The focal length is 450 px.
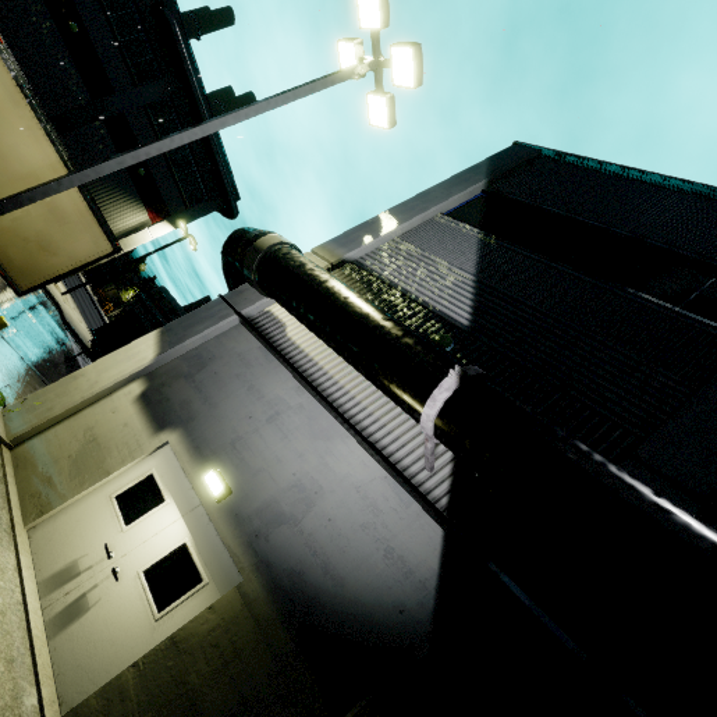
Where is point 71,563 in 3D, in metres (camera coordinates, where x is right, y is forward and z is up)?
(-4.25, 6.24, -3.03)

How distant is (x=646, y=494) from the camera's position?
4.38 m

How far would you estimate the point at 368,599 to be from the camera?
5.40 metres

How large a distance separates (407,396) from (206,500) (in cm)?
348

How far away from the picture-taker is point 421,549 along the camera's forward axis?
18.9 feet

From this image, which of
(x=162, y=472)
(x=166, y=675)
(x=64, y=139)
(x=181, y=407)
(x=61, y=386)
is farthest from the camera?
(x=64, y=139)

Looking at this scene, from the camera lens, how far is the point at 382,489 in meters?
6.45

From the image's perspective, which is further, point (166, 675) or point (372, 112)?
point (372, 112)

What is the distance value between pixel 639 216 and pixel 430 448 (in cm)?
825

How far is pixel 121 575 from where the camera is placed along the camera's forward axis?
19.8 feet

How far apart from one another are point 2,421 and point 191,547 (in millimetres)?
5039

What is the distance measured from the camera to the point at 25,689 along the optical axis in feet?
15.4

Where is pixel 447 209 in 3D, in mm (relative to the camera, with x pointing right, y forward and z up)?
(2311, 12070, 3905)

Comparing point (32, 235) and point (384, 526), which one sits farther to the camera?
point (32, 235)

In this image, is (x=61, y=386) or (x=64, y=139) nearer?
(x=61, y=386)

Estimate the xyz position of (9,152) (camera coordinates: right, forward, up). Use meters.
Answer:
(-7.78, 9.64, 4.57)

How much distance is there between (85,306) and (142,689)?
5198 cm

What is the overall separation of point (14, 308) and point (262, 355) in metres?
13.0

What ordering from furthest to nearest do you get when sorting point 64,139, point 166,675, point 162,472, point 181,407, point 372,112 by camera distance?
point 64,139
point 372,112
point 181,407
point 162,472
point 166,675

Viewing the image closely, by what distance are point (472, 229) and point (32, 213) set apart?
10.6 metres

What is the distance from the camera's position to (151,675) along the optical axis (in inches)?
198

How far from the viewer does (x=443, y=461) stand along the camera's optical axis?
21.9ft

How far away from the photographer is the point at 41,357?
15229 millimetres
